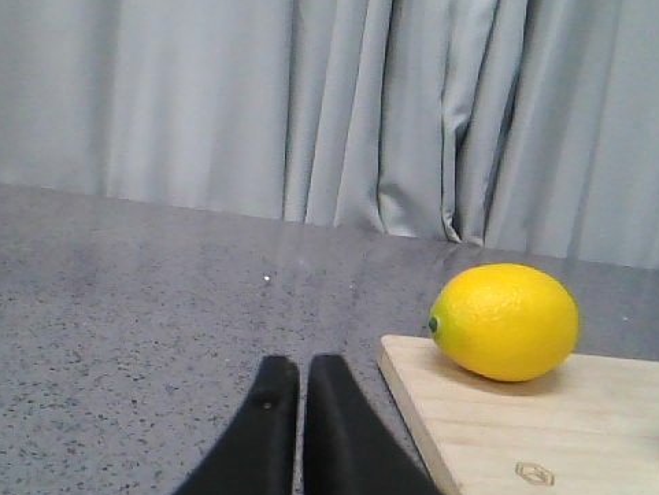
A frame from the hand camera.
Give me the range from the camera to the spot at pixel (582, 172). 801 mm.
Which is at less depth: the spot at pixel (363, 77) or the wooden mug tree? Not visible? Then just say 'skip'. skip
